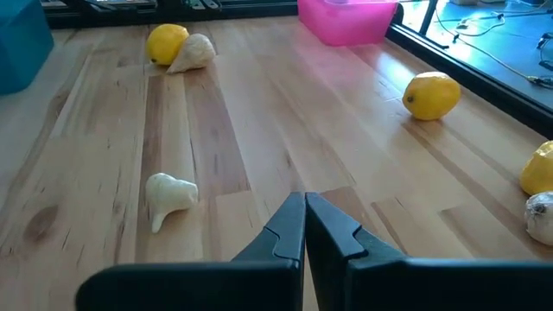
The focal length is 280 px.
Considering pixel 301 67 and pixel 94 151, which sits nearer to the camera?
pixel 94 151

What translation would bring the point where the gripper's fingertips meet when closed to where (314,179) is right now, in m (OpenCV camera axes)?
(0.017, 0.001, 0.133)

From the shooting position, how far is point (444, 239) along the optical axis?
20.2 centimetres

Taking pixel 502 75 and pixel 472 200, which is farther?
pixel 502 75

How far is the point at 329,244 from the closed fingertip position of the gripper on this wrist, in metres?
0.040

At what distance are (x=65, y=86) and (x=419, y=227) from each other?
0.417m

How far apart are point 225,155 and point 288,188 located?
0.228 feet

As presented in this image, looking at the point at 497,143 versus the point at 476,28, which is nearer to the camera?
the point at 497,143

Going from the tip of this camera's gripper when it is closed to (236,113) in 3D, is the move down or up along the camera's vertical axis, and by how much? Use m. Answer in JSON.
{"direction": "up", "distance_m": 0.067}

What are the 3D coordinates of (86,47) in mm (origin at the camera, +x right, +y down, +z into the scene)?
(-306, -170, 434)

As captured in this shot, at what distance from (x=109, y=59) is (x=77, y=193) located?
26.6 centimetres

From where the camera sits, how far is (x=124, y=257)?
18.3cm

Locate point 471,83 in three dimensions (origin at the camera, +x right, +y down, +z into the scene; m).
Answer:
(0.252, -0.098, 0.372)

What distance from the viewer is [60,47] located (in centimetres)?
43.0

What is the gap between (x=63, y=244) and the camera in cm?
18.9

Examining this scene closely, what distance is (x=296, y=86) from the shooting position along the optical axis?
362 mm

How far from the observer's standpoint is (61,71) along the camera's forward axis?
1.221ft

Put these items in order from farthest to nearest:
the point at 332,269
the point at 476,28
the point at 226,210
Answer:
the point at 476,28
the point at 226,210
the point at 332,269

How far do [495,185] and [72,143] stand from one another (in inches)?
15.37

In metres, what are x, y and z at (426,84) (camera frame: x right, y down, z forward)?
(0.150, -0.075, 0.290)

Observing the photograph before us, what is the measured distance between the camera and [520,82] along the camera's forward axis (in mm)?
2370

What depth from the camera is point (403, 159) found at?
10.46 inches

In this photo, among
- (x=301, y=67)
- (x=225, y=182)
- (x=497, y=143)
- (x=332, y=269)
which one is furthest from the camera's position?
(x=301, y=67)

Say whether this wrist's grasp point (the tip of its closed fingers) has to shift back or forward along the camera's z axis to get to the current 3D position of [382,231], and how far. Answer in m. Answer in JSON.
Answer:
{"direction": "forward", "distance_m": 0.097}

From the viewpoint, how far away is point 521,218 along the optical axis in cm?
21.8

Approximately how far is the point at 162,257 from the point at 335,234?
155 mm

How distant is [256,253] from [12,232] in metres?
0.228
